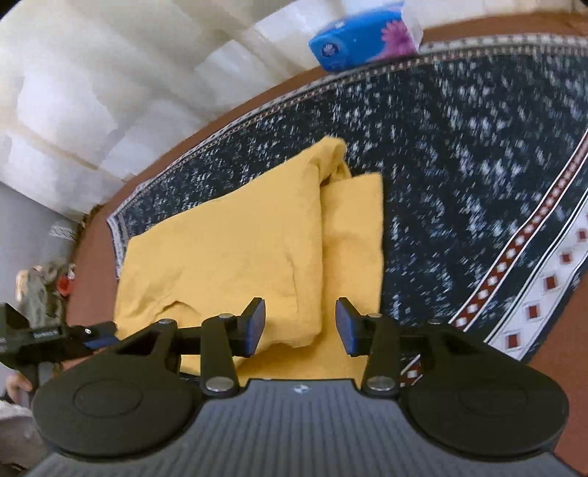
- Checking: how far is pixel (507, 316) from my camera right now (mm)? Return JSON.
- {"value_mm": 119}
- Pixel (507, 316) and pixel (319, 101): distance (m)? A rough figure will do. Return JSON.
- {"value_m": 0.29}
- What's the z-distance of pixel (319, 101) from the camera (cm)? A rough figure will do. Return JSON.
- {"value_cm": 29}
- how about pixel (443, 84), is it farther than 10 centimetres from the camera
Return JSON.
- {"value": true}
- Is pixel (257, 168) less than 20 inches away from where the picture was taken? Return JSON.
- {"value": true}
